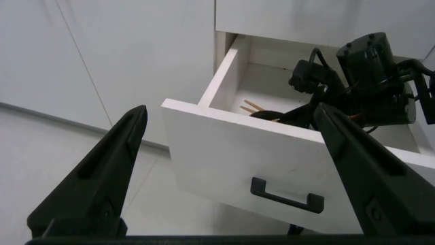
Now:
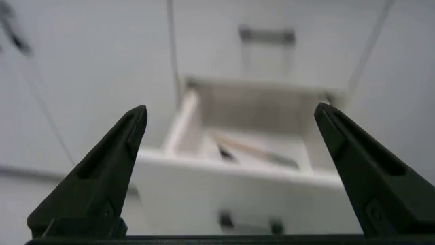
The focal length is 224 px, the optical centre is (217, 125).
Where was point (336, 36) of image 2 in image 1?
out of view
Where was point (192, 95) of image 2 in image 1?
[231, 52]
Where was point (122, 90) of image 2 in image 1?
[158, 46]
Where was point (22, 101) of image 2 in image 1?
[65, 55]
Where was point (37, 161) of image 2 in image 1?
[79, 115]
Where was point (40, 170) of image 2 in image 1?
[82, 124]
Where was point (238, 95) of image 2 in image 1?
[280, 60]
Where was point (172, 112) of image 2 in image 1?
[207, 73]
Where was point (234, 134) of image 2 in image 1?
[272, 102]
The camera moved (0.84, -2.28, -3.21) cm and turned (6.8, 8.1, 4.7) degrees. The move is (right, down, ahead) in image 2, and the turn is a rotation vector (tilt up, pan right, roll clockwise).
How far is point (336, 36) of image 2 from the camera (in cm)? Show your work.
Same point in image 1: out of view, so can't triangulate
Depth ≈ 41.0 cm
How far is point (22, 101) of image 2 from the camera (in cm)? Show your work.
Same point in image 1: (65, 55)
Lens distortion: small
With the camera's turn undone = (65, 55) rotated by (-6.8, -8.1, -4.7) degrees = (14, 92)
Shift in y = 92 - 101 = -9 px, too small to triangulate
Depth ≈ 59.7 cm
